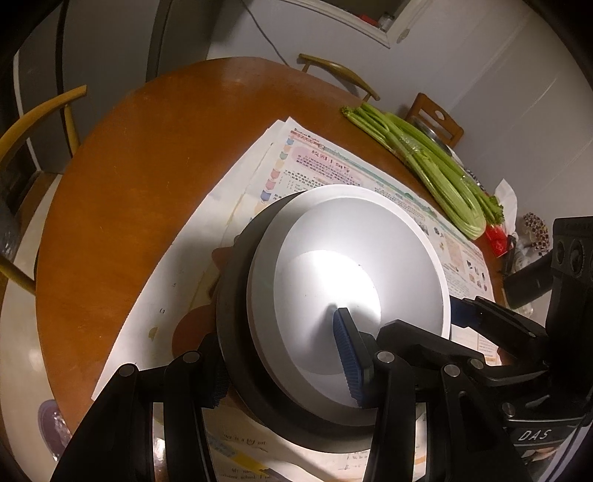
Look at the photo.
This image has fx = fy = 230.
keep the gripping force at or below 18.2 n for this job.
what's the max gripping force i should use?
18.2 n
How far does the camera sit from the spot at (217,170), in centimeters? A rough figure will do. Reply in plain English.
The spot at (217,170) lies at roughly 21 cm from the camera.
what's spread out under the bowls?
sheets of printed paper are lying under the bowls on the table.
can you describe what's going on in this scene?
a black gripper is reaching over a round wooden table, with a jaw at a white bowl that sits in a darker one. printed paper is spread out underneath, and a bunch of green stalks lies near the far edge. a few wooden chairs stand around the table.
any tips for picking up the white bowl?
grip it gently by the rim and lift it straight up so it doesn't drag the dark bowl along.
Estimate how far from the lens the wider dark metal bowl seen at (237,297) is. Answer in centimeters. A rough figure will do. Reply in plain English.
The range from the camera to the wider dark metal bowl seen at (237,297) is 9 cm.
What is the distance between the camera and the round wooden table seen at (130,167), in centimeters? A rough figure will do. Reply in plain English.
The round wooden table seen at (130,167) appears at a camera distance of 17 cm.
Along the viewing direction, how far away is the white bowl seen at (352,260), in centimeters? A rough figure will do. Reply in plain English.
The camera is separated from the white bowl seen at (352,260) by 14 cm.
